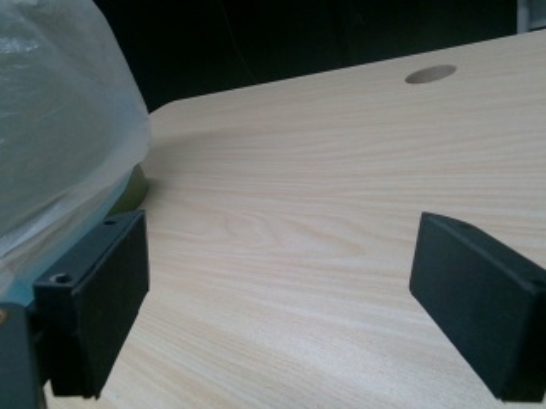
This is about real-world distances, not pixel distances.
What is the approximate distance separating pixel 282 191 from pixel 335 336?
0.488 ft

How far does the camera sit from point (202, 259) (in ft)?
0.85

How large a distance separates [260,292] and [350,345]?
6.3cm

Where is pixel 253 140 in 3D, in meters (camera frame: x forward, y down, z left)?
(0.424, -0.073, 0.023)

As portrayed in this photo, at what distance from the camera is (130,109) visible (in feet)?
1.03

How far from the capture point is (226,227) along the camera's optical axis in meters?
0.28

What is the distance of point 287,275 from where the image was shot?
21.7 cm

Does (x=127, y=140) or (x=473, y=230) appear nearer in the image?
(x=473, y=230)

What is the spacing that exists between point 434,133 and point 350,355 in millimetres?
203

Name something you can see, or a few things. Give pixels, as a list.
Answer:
- bag [11, 145]

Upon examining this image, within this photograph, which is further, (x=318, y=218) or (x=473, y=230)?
(x=318, y=218)

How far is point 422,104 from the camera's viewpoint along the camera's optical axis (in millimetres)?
351

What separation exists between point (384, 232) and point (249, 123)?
30.0 cm

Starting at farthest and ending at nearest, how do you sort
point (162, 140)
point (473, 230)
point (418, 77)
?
point (162, 140) → point (418, 77) → point (473, 230)

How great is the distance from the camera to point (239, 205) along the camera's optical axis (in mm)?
306

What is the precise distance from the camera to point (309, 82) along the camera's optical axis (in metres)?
0.54

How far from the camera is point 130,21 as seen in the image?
49.52 inches

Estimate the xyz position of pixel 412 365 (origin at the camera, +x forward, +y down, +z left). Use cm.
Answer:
(15.0, 6.4, -5.4)
